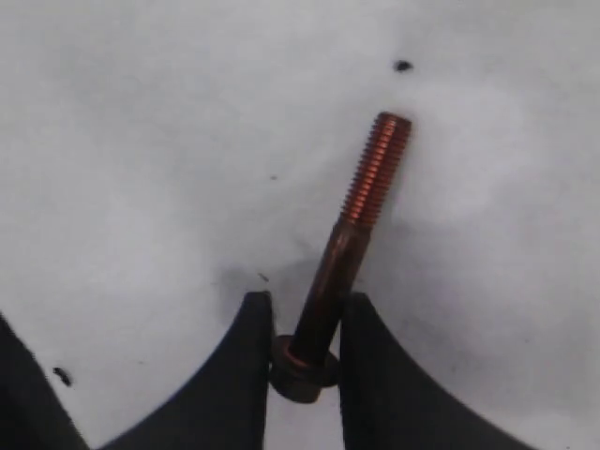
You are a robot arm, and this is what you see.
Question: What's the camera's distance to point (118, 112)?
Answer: 4.7 inches

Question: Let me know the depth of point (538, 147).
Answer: 4.3 inches

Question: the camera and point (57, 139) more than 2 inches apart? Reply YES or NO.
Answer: YES

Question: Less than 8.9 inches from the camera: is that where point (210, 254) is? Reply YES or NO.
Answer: YES

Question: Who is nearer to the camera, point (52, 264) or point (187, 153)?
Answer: point (187, 153)

